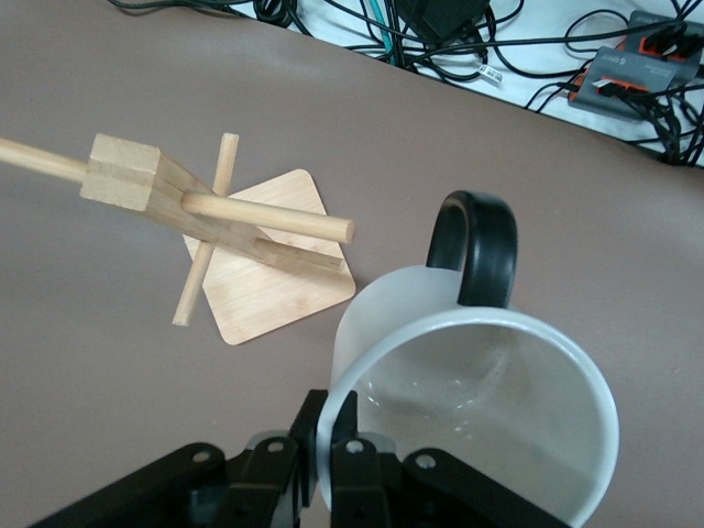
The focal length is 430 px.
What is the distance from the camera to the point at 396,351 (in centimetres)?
20.2

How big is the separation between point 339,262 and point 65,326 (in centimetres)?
31.9

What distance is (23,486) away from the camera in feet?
1.527

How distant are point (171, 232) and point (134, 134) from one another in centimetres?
12.3

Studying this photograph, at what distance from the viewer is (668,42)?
48.2 cm

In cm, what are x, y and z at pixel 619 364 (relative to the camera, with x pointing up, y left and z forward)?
(-11.4, -31.3, 50.1)

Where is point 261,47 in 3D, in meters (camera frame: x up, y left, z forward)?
(0.262, 0.112, 0.503)

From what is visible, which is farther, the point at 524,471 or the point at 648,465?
the point at 648,465

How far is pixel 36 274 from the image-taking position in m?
0.480

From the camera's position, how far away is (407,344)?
0.656 ft

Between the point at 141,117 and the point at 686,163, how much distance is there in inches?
26.00

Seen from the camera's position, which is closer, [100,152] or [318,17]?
[100,152]

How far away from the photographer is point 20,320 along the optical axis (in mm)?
476

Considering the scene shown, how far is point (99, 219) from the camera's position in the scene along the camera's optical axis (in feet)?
1.597

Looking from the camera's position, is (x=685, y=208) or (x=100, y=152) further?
(x=685, y=208)

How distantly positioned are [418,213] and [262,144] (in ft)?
0.656

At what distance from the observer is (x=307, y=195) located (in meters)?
0.489

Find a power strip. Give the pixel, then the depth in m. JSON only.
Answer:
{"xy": [638, 73], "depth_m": 0.480}
